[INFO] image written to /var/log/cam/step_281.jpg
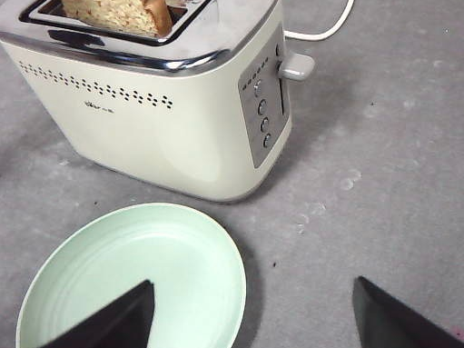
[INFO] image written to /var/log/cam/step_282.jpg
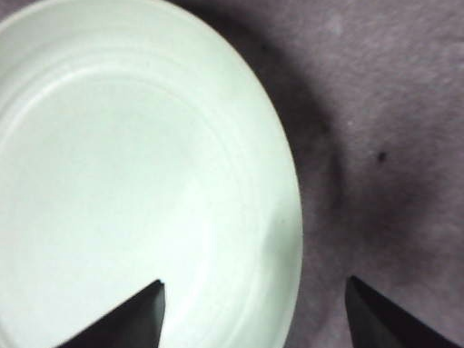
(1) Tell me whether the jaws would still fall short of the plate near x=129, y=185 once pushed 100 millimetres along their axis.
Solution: nope
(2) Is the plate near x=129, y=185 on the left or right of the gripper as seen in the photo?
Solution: left
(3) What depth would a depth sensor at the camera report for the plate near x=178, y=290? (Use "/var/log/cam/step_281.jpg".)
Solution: 376 millimetres
